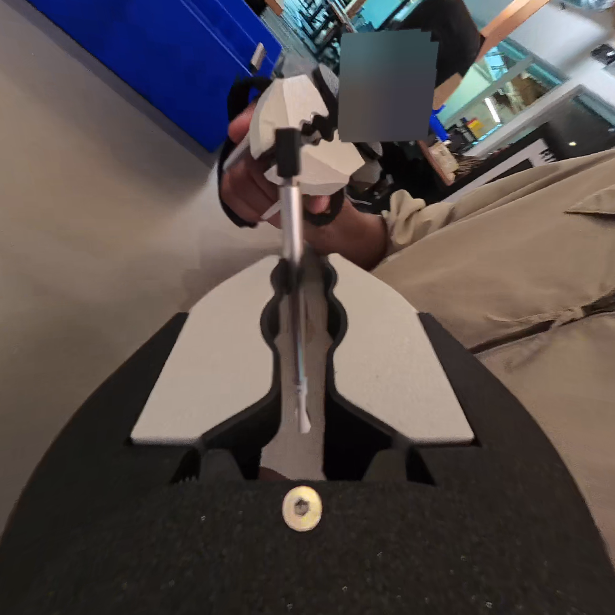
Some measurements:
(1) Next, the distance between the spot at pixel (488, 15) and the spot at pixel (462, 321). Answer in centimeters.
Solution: 606.3 cm
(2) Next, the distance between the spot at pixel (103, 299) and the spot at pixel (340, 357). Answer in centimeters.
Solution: 18.9 cm
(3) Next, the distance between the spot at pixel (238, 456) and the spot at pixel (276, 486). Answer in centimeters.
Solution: 2.3 cm
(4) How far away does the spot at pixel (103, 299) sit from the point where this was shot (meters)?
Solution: 0.209 m
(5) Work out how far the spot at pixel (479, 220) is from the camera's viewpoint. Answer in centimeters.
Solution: 35.7 cm
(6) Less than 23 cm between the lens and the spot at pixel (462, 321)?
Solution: no
